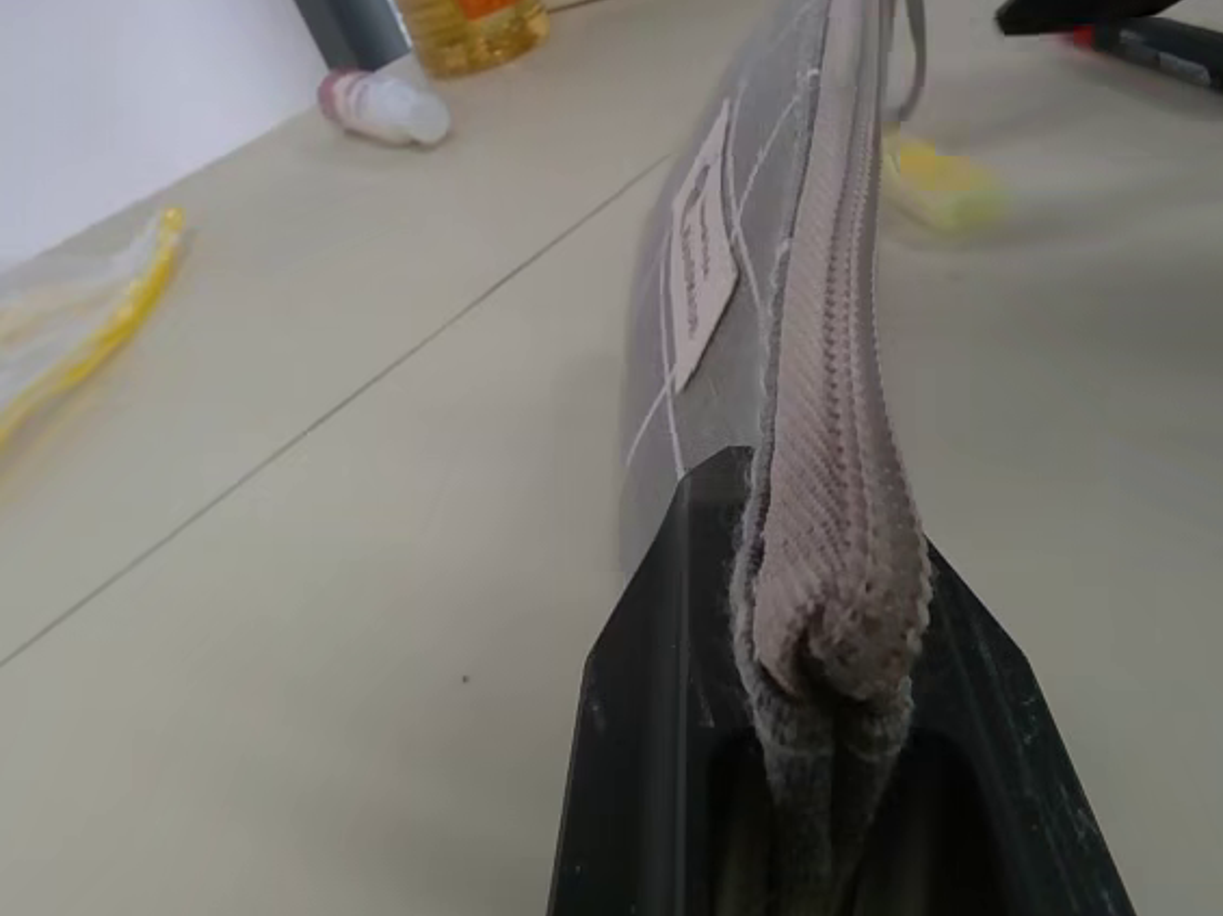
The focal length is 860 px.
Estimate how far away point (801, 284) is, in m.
0.079
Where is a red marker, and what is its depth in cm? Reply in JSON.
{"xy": [1180, 57], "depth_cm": 30.8}
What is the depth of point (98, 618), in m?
0.244
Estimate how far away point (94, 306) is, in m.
0.429
